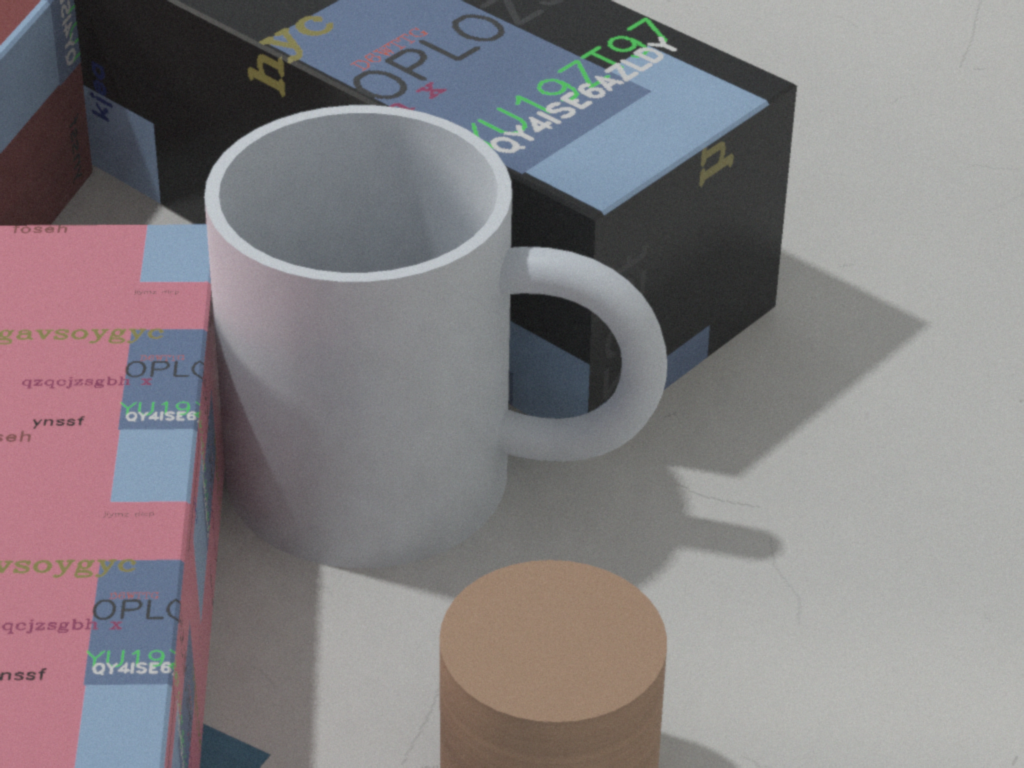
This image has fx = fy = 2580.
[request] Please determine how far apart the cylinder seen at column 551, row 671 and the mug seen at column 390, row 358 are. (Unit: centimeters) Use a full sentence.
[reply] distance from the cylinder seen at column 551, row 671 to the mug seen at column 390, row 358 is roughly 8.3 cm
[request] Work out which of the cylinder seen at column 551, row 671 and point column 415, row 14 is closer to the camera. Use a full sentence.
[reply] The nearer to the camera, of the cylinder seen at column 551, row 671 and point column 415, row 14, is the cylinder seen at column 551, row 671.
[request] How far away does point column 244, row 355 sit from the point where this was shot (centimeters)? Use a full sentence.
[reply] In this image, the depth of point column 244, row 355 is roughly 55.9 cm.
